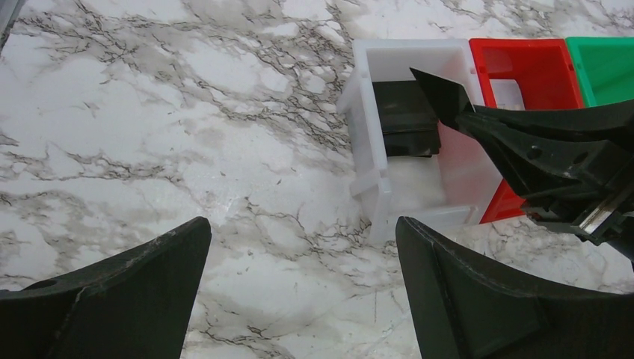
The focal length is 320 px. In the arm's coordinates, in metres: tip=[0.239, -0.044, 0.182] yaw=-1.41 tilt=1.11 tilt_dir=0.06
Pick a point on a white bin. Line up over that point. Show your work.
White bin: pixel (436, 190)
Going straight down, the gripper lands at: (274, 243)
Error right in the picture ≈ 0.177 m
Error up in the picture ≈ 0.059 m
Picture right, in the arm's axes = (cos(yaw), sin(yaw)) = (cos(-1.41), sin(-1.41)) = (0.160, -0.987)
Picture up, in the arm's axes = (-sin(yaw), cos(yaw)) = (0.987, 0.160)
Move = error right × picture right + error up × picture up = 0.177 × (0.160, -0.987) + 0.059 × (0.987, 0.160) = (0.087, -0.165) m
New position = tip + move = (0.239, -0.044) + (0.087, -0.165) = (0.326, -0.209) m
Distance to move = √(0.087² + (-0.165)²) = 0.187 m
Lined up to begin with (within 0.02 m)? 0.187 ≥ 0.02, so no
